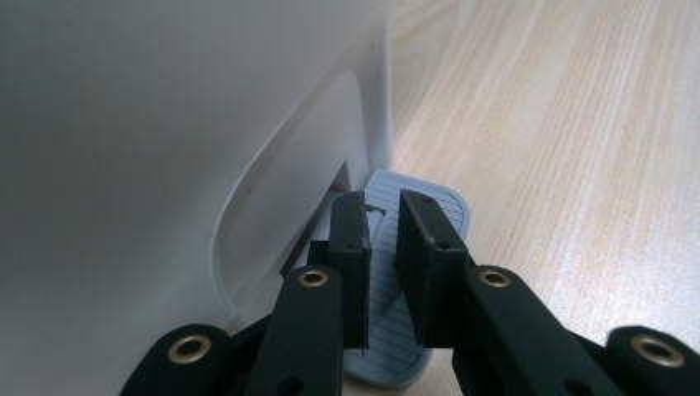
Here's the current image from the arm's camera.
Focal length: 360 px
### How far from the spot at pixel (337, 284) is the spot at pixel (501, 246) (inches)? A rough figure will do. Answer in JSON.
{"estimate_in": 3}

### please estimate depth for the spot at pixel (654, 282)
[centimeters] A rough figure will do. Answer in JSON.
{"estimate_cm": 11}

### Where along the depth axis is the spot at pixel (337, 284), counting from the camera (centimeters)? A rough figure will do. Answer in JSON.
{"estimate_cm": 7}

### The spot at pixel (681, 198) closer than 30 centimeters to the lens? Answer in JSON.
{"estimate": true}

